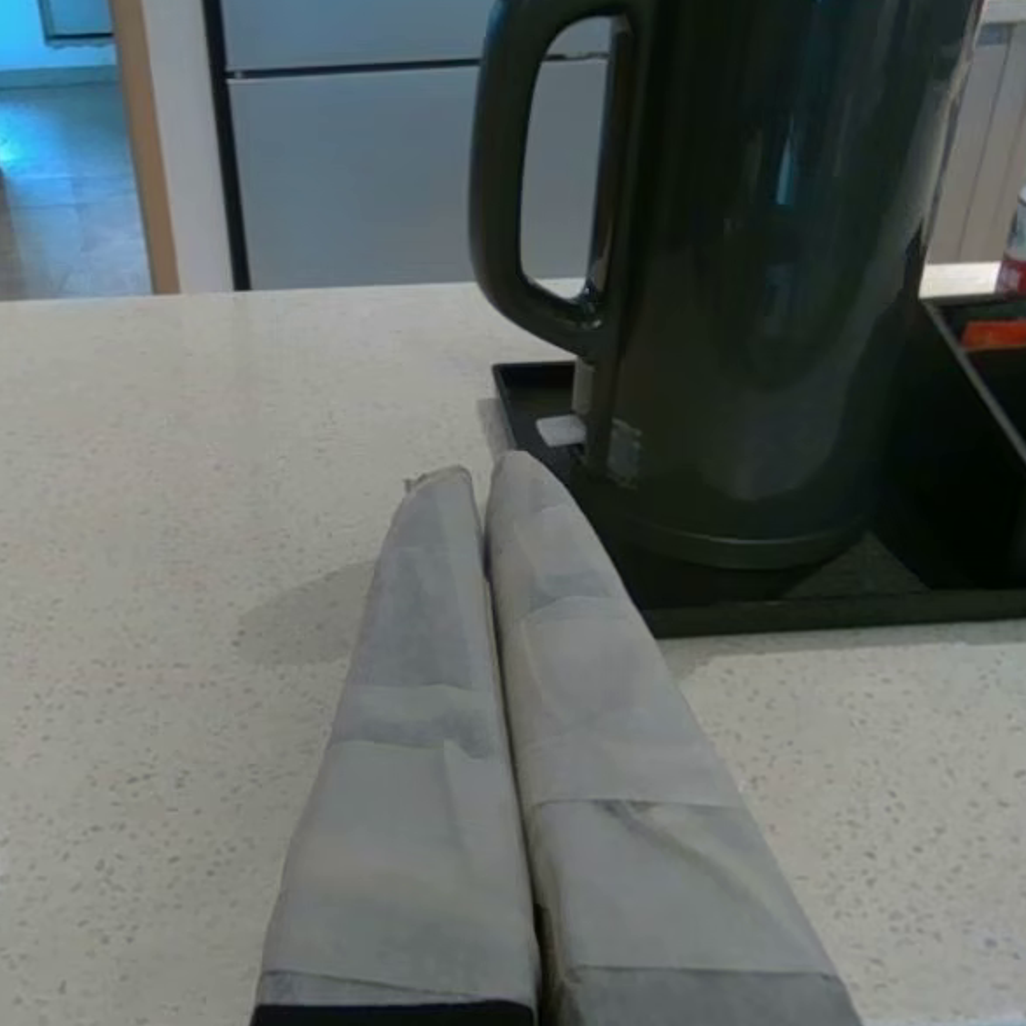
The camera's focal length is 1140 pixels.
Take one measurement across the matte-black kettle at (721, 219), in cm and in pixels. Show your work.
Physical size ≈ 18.2 cm
Endpoints: (471, 163), (921, 264)
Apparent size = √((921 - 471)² + (264 - 163)²) = 461 px
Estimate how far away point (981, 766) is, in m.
0.41
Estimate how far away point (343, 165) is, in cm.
192.1
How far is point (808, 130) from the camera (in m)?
0.41
